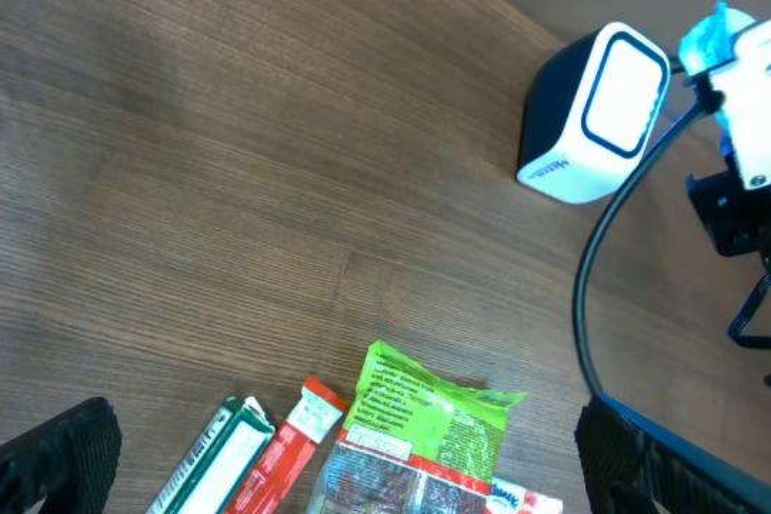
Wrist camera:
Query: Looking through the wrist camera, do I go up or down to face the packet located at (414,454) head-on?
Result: down
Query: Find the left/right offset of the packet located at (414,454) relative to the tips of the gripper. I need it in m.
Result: right: 0.044 m
